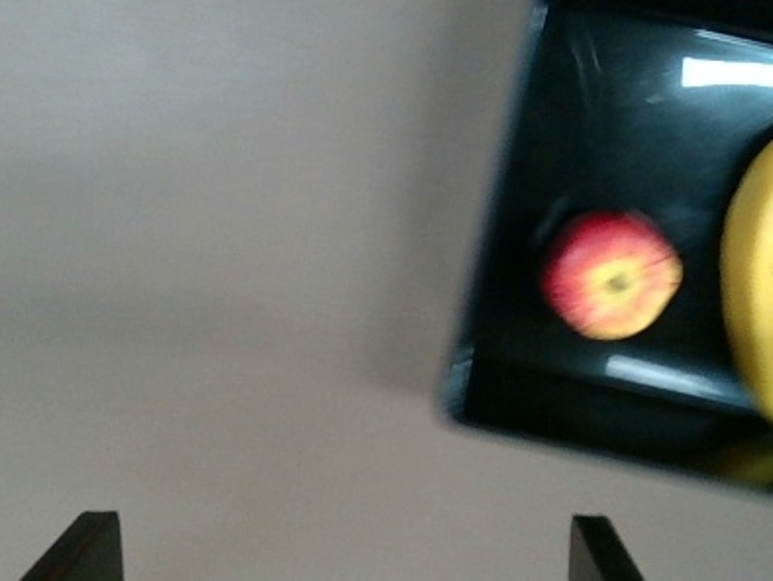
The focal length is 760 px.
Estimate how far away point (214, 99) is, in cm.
46.7
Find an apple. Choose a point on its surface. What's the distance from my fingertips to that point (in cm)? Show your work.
Where the fingertips would meet: at (344, 555), depth ≈ 16.4 cm
Apple: at (611, 277), depth ≈ 39.9 cm
Forward = object depth - fingertip depth = 39.9 - 16.4 = 23.5 cm
Right of the fingertips ≈ 12.5 cm
Down from the fingertips ≈ -5.7 cm
Distance = sqrt(forward^2 + right^2 + down^2) = sqrt(23.5^2 + 12.5^2 + (-5.7)^2) = 27.2 cm
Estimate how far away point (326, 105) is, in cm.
46.0
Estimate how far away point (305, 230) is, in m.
0.48
